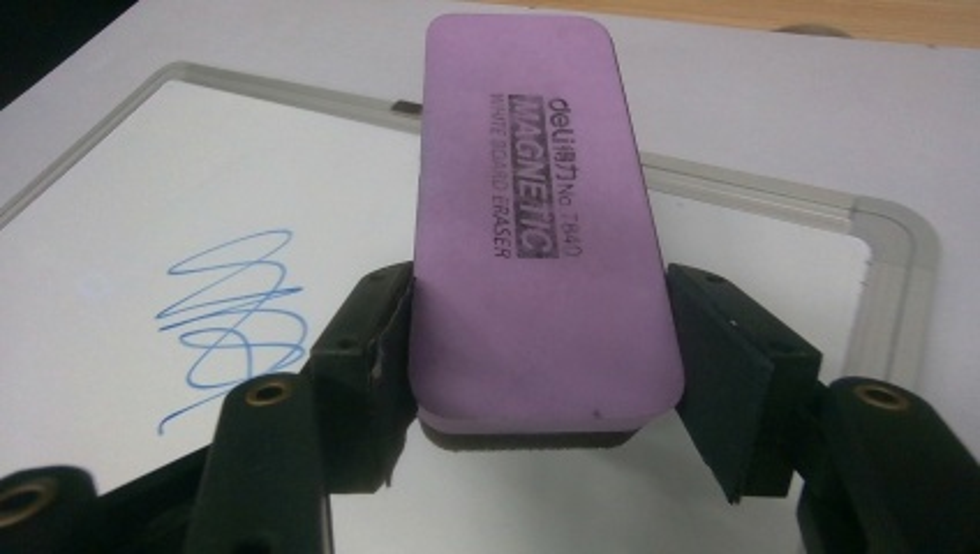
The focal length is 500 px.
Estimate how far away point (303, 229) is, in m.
0.24
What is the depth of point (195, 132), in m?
0.30
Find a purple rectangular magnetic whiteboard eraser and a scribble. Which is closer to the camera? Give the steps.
Purple rectangular magnetic whiteboard eraser: at (546, 354), depth: about 8.6 cm
Scribble: at (246, 335), depth: about 21.2 cm
Comparison: 8.6 < 21.2
Closer: purple rectangular magnetic whiteboard eraser
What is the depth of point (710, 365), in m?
0.08
